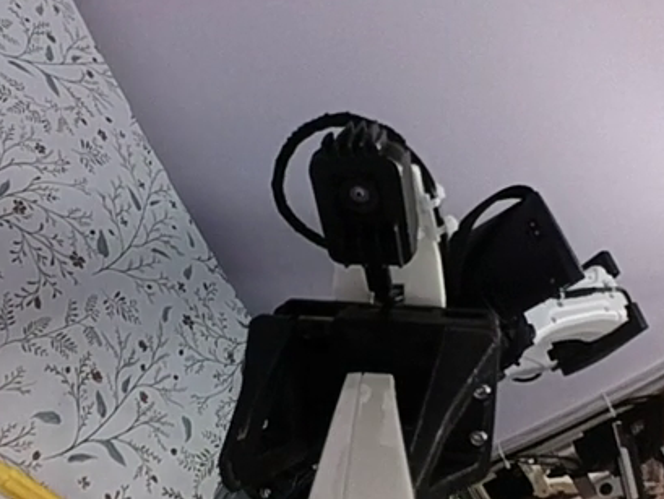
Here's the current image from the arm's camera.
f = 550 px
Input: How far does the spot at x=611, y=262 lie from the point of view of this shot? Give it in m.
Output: about 0.521 metres
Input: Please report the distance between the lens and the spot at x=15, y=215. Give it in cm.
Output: about 43.4 centimetres
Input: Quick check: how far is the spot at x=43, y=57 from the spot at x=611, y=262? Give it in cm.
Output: about 67.8 centimetres
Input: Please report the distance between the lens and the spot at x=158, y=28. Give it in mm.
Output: about 755 millimetres
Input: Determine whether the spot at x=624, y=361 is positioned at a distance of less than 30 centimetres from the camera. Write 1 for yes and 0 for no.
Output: 0
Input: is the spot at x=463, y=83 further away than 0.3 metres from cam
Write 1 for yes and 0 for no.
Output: 1
